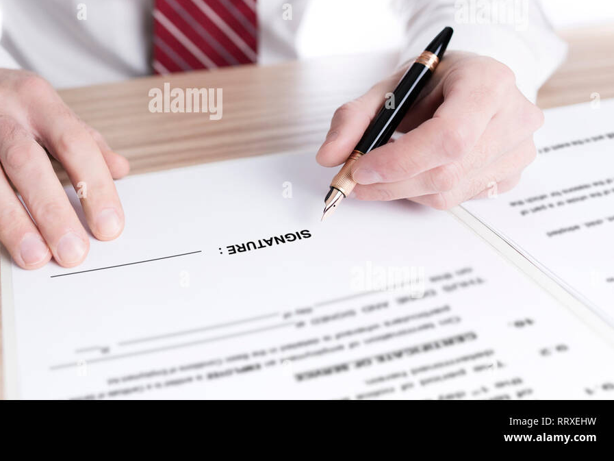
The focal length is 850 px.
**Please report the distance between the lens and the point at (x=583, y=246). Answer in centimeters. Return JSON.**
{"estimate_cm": 41.2}

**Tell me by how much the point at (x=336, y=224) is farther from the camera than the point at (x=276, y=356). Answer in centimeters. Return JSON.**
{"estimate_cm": 7.7}

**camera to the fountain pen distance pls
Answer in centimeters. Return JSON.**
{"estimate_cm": 44.8}

